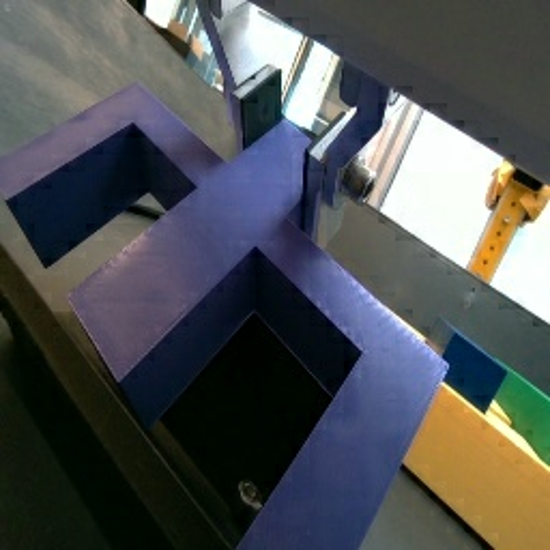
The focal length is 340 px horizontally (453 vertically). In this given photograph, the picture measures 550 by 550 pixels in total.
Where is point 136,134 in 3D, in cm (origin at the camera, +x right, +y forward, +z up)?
(-7.8, 19.6, 6.2)

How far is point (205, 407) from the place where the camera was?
0.146m

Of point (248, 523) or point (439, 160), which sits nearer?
point (248, 523)

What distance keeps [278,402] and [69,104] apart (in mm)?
280

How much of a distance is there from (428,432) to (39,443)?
0.222m

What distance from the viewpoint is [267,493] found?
0.416ft

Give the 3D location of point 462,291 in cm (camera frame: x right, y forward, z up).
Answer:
(29.0, 49.7, -1.8)

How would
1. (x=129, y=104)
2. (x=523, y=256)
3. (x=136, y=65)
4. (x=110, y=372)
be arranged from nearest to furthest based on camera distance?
1. (x=110, y=372)
2. (x=129, y=104)
3. (x=136, y=65)
4. (x=523, y=256)

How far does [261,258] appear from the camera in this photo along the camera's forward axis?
0.154 meters

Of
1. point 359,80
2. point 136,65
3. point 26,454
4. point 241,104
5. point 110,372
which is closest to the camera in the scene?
point 26,454

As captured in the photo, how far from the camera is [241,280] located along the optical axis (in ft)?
0.513

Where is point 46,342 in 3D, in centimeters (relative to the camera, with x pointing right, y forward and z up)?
(-5.2, 7.8, -1.2)

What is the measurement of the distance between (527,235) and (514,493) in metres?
0.514

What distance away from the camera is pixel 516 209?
0.540 m

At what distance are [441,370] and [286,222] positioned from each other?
0.081 m

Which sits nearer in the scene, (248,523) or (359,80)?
(248,523)

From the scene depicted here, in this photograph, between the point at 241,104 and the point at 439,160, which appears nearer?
the point at 241,104

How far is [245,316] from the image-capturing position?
0.172 metres

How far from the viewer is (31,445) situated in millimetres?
99

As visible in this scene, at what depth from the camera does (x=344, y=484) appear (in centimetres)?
11.1

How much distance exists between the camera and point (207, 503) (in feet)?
0.360

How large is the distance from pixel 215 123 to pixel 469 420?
18.84 inches

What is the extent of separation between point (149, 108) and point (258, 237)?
3.91 inches
